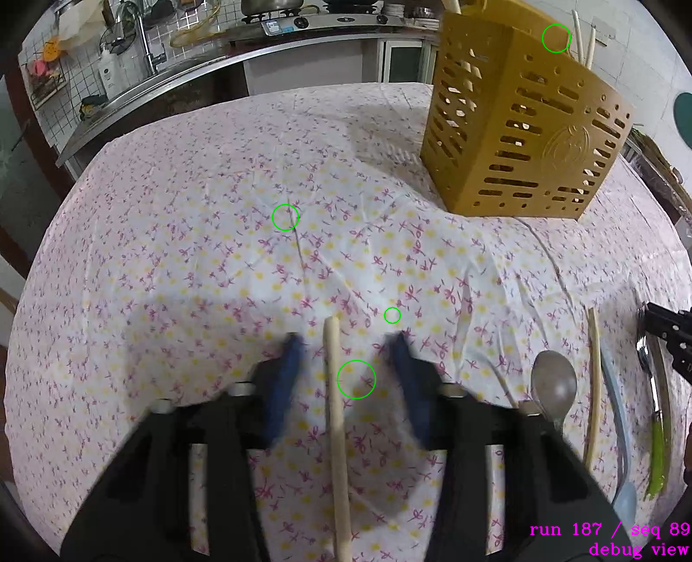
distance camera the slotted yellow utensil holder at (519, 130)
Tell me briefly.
Depth: 11.2 cm.
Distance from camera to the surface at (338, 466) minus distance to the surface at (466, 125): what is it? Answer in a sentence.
Depth difference is -3.7 cm.
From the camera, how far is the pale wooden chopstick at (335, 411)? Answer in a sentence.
The depth is 10.5 cm.
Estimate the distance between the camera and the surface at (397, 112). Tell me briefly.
Maybe 25.0 cm.
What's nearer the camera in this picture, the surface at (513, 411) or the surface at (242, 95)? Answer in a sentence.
The nearer one is the surface at (513, 411).
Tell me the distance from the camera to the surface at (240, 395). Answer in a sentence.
The surface at (240, 395) sits about 7.5 cm away.
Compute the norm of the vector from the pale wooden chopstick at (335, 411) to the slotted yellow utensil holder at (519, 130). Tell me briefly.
Just about 17.6 cm.
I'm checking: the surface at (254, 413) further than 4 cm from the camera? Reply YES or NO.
YES.
